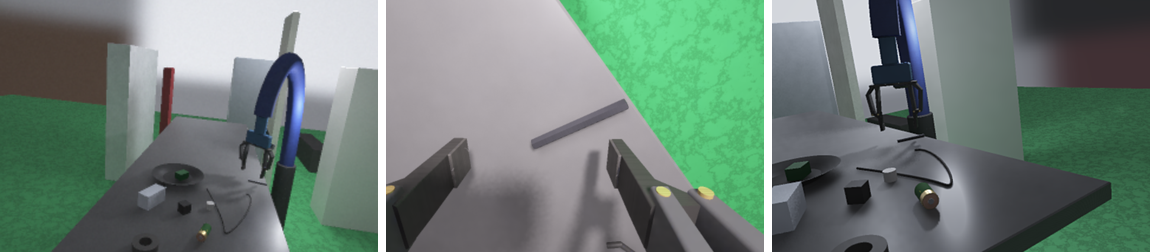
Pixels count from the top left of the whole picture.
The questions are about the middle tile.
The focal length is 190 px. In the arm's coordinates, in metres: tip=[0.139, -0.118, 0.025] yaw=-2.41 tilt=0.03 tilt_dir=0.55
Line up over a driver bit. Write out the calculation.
Driver bit: pixel (580, 124)
Spot straight below the gripper: (543, 130)
Gap right in the picture ≈ 0.027 m
Gap up in the picture ≈ 0.008 m
Picture right, in the arm's axes = (cos(yaw), sin(yaw)) = (cos(-2.41), sin(-2.41)) = (-0.744, -0.668)
Picture up, in the arm's axes = (-sin(yaw), cos(yaw)) = (0.668, -0.744)
Move = gap right × picture right + gap up × picture up = 0.027 × (-0.744, -0.668) + 0.008 × (0.668, -0.744) = (-0.015, -0.024) m
Goal = tip + move = (0.139, -0.118) + (-0.015, -0.024) = (0.124, -0.142) m
Length of the move = √((-0.015)² + (-0.024)²) = 0.028 m
Lined up already (within 0.02 m)? 0.028 ≥ 0.02, so no
